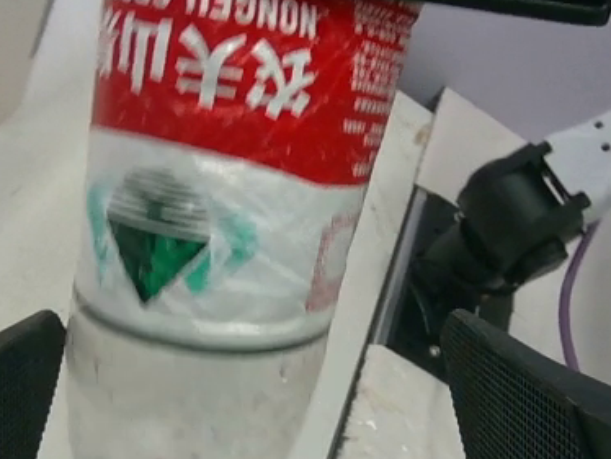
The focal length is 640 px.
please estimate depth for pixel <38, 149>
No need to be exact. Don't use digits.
Eighteen inches.
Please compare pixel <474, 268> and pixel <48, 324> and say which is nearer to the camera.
Pixel <48, 324>.
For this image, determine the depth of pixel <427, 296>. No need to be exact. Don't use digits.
Twenty-one inches.
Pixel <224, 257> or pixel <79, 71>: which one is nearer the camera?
Pixel <224, 257>.
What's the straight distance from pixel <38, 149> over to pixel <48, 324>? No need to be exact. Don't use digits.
Thirteen inches.
